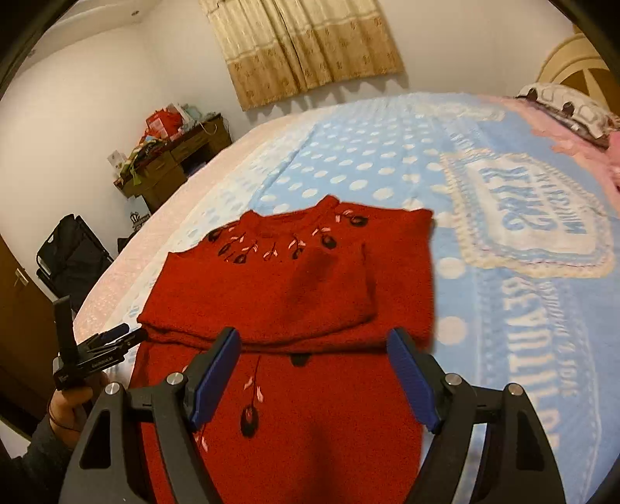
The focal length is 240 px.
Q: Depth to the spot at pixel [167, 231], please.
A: 52.4 centimeters
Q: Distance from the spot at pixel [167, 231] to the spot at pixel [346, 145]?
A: 49.7 centimeters
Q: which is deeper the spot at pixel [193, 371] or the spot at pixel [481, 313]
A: The spot at pixel [481, 313]
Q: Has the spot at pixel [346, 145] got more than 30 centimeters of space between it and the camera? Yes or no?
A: Yes
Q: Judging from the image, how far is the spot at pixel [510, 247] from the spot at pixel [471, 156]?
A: 23.9 centimeters
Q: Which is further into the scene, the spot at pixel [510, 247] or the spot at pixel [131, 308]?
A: The spot at pixel [131, 308]
